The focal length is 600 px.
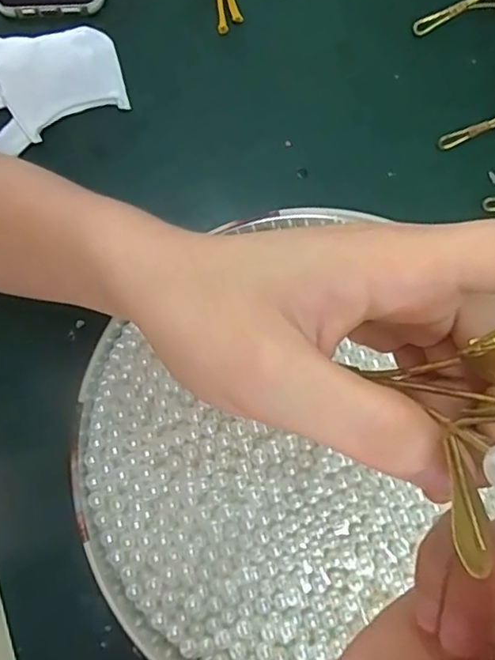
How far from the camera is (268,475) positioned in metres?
0.364

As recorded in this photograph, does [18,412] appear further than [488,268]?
Yes

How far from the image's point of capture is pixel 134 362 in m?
0.366

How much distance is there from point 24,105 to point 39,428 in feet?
0.712

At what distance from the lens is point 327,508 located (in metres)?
0.370

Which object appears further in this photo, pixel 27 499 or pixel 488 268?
pixel 27 499

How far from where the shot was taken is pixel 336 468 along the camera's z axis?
0.367 metres

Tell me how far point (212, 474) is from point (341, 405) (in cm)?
22.9

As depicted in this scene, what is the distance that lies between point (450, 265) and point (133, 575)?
0.282m

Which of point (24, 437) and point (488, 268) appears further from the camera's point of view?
point (24, 437)

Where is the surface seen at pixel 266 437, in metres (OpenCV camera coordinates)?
(0.010, 0.061, 0.366)

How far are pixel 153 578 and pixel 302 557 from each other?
3.36 inches

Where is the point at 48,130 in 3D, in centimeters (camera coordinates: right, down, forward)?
(-14.0, -14.0, 39.4)

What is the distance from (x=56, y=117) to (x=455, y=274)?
33.4cm

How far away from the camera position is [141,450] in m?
0.358

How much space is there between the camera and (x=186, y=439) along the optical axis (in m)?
0.362

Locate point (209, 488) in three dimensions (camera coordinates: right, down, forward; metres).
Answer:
(-0.024, 0.089, 0.360)

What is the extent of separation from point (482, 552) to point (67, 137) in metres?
0.368

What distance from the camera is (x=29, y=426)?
14.77 inches

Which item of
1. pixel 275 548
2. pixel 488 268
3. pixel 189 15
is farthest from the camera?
pixel 189 15

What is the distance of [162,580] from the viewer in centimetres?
35.2

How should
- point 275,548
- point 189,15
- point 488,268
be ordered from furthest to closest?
point 189,15, point 275,548, point 488,268

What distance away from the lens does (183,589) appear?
1.177ft
